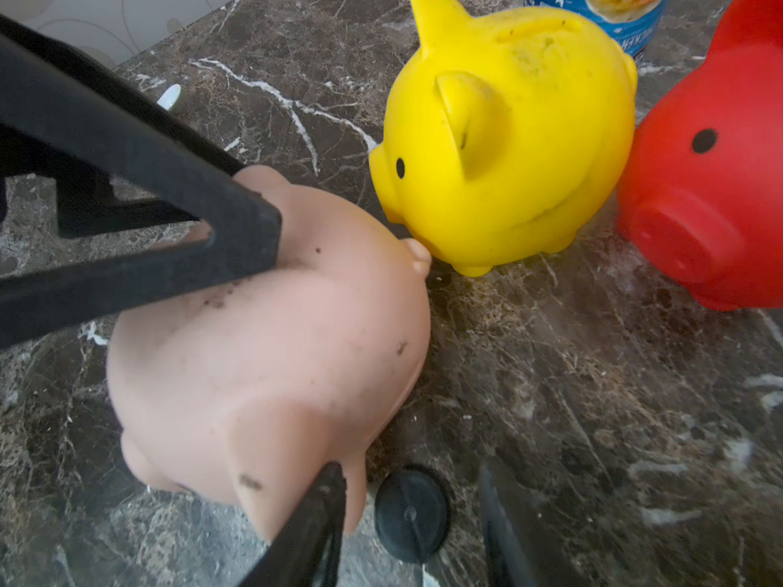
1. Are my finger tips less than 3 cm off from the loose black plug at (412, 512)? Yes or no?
No
